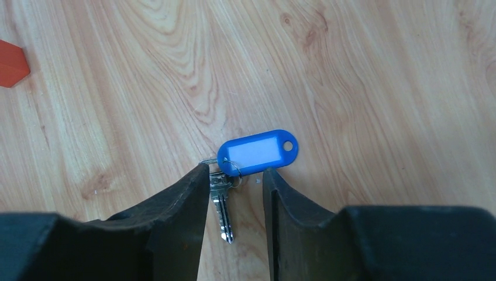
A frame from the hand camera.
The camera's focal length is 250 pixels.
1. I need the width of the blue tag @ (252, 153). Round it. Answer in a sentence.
The width of the blue tag @ (252, 153) is 1in.
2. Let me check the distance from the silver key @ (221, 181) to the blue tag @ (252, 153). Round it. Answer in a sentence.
The straight-line distance between the silver key @ (221, 181) and the blue tag @ (252, 153) is 1in.
